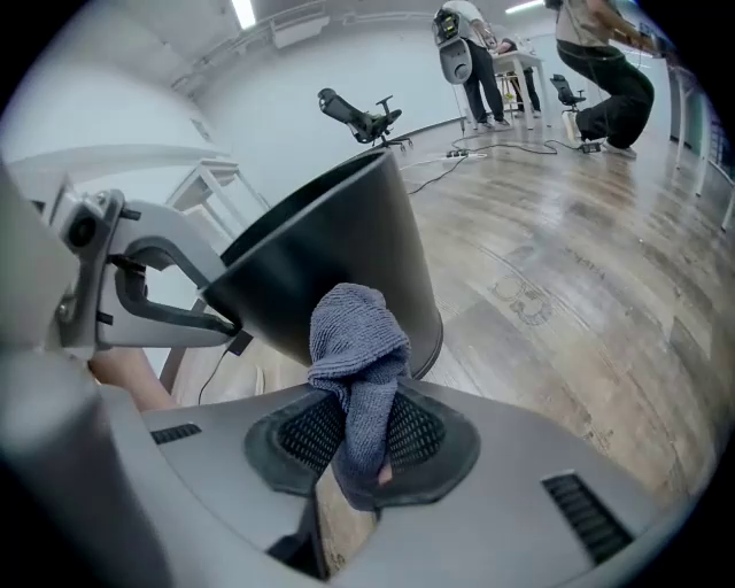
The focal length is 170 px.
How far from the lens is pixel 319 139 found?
2.496m

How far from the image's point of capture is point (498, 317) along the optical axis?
23.0cm

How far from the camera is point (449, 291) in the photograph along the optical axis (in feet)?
0.991

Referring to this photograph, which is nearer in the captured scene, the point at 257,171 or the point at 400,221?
the point at 400,221

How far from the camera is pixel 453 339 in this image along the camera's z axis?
0.245 meters

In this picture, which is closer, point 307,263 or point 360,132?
point 307,263

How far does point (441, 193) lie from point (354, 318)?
0.680m

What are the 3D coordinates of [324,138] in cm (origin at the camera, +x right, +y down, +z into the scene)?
(-72.0, -278.9, 250.4)

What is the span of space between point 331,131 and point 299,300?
3.796 meters

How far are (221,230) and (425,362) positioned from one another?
7.515 ft

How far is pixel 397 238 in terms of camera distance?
0.354 ft

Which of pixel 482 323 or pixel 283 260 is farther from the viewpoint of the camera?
pixel 482 323

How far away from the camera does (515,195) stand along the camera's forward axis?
1.271 feet

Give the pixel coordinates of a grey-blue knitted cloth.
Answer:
(356, 340)

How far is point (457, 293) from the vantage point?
11.43 inches

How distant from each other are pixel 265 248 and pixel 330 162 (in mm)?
3685

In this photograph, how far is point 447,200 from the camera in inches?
20.35

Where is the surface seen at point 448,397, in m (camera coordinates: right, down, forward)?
(0.040, 0.050, 0.070)
